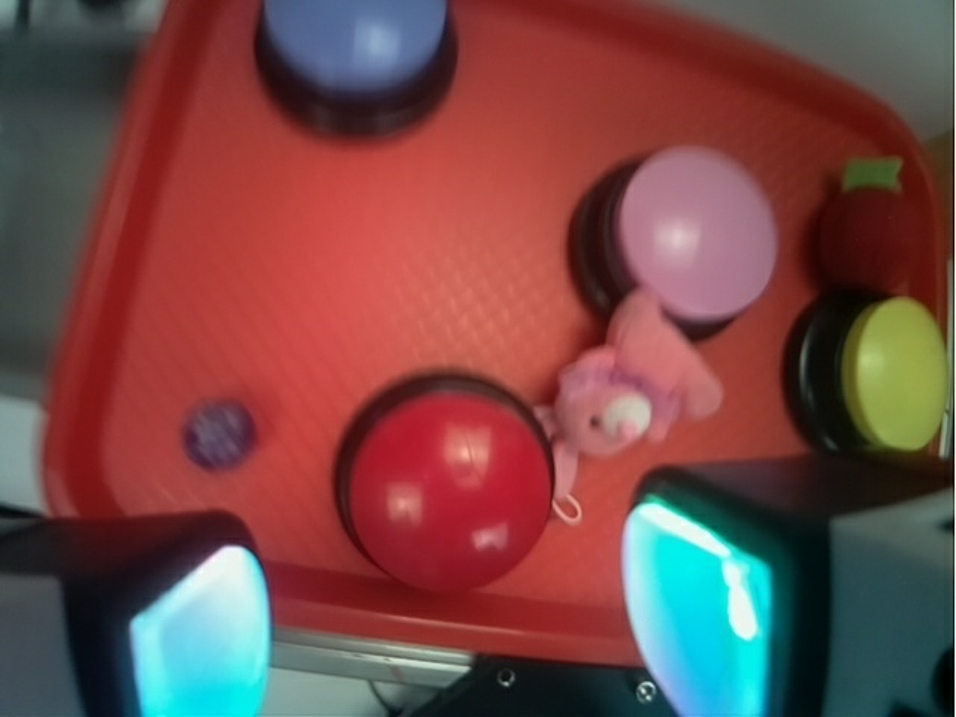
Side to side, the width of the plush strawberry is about 4 cm.
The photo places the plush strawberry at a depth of 20 cm.
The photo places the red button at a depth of 16 cm.
